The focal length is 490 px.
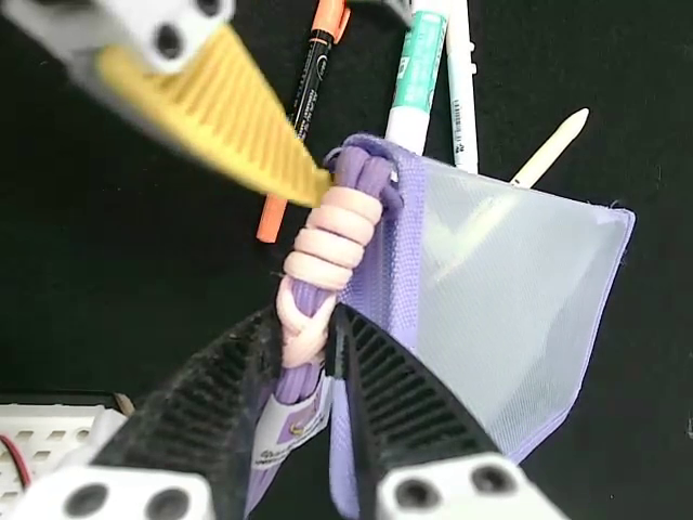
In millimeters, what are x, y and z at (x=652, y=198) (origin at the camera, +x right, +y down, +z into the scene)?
(207, -37, 327)

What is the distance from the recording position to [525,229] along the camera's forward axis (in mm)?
278

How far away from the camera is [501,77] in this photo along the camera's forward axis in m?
0.279

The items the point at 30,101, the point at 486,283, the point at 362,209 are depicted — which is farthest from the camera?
the point at 486,283

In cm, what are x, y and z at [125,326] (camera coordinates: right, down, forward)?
(-9.2, 3.1, 21.2)

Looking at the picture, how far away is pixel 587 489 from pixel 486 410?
0.105 meters

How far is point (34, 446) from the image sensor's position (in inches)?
7.19

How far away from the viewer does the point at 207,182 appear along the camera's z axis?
222mm

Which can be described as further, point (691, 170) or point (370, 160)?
point (691, 170)

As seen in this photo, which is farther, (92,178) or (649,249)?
(649,249)

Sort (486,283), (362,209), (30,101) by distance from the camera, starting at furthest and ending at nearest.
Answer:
(486,283) → (30,101) → (362,209)

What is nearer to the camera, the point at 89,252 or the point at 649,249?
the point at 89,252

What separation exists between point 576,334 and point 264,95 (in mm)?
271

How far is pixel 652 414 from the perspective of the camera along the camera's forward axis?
0.334 m

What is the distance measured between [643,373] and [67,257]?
348mm

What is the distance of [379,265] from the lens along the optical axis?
15.3 centimetres

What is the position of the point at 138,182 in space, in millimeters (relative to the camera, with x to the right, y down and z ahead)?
(-87, -31, 211)

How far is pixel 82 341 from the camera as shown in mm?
206

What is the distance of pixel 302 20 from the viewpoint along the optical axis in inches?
9.25

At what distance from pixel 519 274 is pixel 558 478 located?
0.438 ft

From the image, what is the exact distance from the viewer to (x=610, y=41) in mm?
308

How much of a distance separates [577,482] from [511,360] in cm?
10.1

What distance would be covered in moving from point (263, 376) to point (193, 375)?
0.058ft
